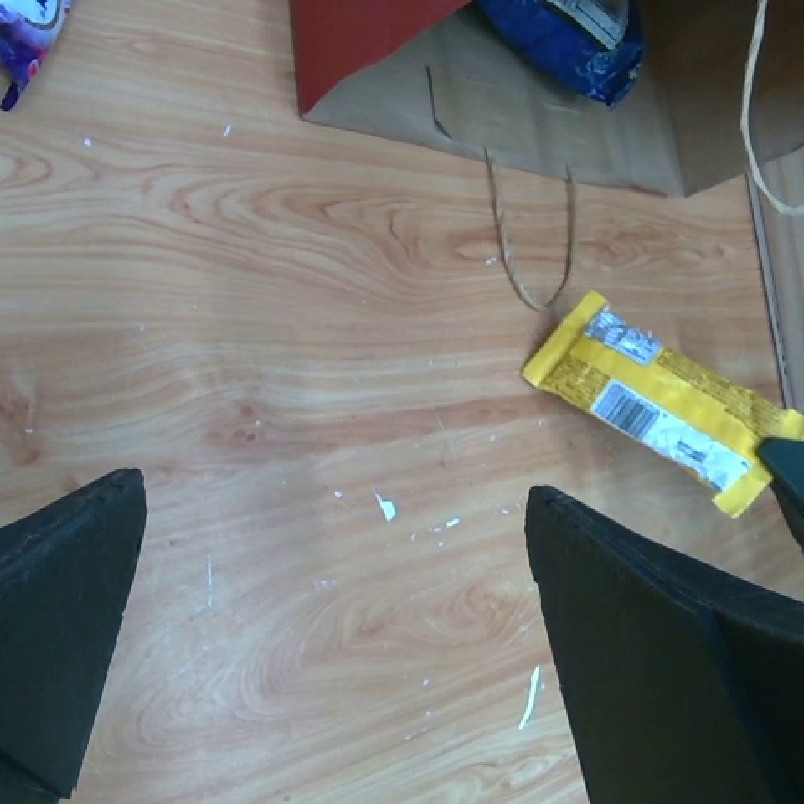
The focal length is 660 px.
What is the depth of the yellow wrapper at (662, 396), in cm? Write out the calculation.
True span ≈ 12.2 cm
Opposite edges: (556, 327), (759, 460)
Span in the image = √((759 - 556)² + (460 - 327)²) = 243 px
Depth = focal length · true span / span in the image = 660 · 12.2 / 243 = 33.1 cm
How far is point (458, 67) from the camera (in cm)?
38.2
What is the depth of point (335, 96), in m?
0.332
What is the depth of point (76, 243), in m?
0.257
